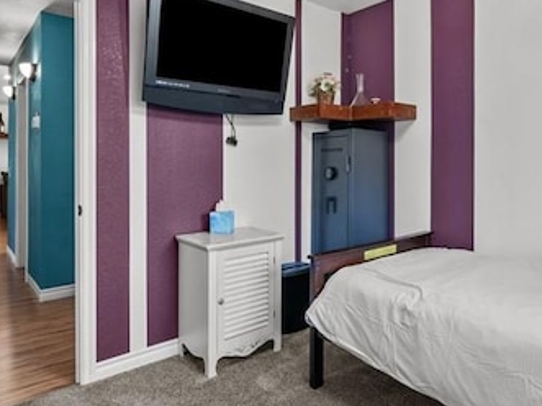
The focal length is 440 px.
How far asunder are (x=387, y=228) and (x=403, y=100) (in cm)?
99

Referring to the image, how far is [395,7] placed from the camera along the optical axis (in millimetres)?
3162

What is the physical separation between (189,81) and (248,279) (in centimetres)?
122

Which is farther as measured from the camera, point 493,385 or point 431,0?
point 431,0

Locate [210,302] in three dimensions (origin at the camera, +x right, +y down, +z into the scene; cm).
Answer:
(-30, 52, 259)

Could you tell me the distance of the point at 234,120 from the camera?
3.12m

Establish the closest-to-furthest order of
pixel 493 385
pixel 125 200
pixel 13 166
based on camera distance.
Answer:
pixel 493 385 → pixel 125 200 → pixel 13 166

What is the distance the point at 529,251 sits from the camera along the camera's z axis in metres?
2.45

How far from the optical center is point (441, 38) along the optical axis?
112 inches

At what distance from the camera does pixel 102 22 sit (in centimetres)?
258

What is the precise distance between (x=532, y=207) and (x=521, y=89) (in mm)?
709

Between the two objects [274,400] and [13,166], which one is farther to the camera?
[13,166]

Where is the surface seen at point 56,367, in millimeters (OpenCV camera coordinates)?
(-1196, 927, 2947)

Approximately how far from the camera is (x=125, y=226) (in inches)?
109

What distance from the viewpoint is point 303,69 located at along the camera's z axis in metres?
3.39

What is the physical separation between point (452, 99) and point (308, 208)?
1.40 m

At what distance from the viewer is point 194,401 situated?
2.39 meters

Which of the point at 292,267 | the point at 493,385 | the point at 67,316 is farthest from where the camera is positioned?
the point at 67,316

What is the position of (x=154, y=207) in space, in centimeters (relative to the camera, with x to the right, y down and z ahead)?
(-67, 1, 285)

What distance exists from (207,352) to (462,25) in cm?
255

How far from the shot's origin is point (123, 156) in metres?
2.71

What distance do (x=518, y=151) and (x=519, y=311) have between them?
1.25m

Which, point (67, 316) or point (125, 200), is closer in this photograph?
point (125, 200)
